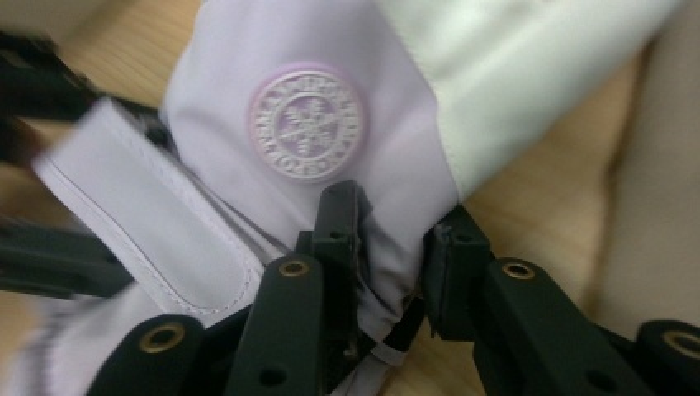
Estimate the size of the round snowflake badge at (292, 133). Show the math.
Real size ~ 2.7 cm
Opposite edges: (258, 153), (355, 97)
Size in the image = sqrt((355 - 258)**2 + (153 - 97)**2) = 112 px
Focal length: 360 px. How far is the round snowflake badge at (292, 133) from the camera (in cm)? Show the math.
Depth = focal length * real size / size in the image = 360 * 2.7 / 112 = 8.7 cm
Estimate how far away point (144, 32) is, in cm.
21.5
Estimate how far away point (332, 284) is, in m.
0.070
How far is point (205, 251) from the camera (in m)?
0.083
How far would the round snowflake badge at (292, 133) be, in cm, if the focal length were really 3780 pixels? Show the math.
Depth = focal length * real size / size in the image = 3780 * 2.7 / 112 = 91.1 cm
